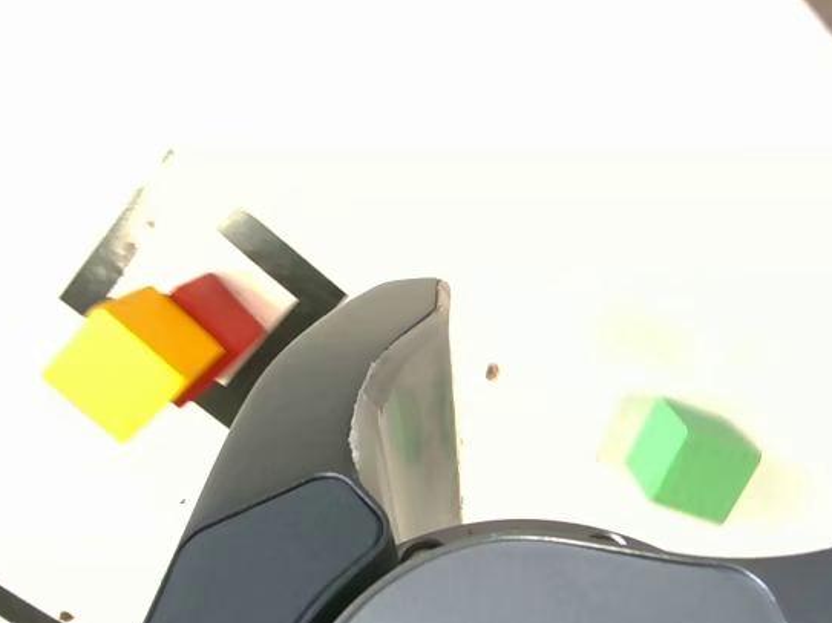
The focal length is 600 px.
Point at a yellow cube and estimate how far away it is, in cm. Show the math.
Position in the image: (137, 351)
Endpoints: (83, 410), (179, 307)
Span in the image = sqrt((179 - 83)^2 + (410 - 307)^2) = 141 px
Real span ≈ 5.2 cm
Distance from the camera = focal length * real span / span in the image = 600 * 5.2 / 141 = 22.1 cm
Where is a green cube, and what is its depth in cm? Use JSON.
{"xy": [691, 463], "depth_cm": 27.4}
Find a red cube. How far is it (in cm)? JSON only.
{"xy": [206, 297], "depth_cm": 26.6}
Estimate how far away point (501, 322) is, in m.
0.294
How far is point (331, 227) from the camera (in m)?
0.282
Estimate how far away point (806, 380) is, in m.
0.301
